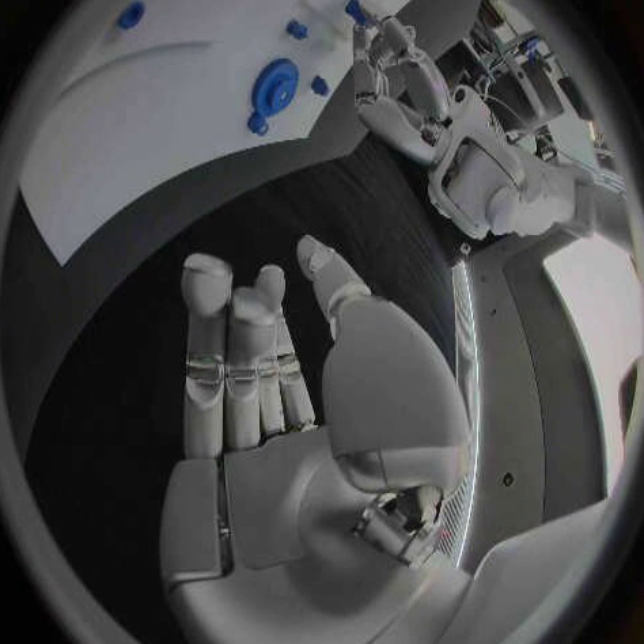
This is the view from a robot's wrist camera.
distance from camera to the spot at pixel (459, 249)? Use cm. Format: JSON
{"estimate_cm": 236.3}
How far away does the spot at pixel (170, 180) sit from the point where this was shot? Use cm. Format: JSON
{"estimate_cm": 13.2}
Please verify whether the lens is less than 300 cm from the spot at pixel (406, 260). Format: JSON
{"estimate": true}
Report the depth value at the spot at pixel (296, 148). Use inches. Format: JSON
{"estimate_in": 12.1}
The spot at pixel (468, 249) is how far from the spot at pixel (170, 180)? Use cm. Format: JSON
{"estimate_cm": 337.4}
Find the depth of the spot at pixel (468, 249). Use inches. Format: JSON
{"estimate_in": 90.0}
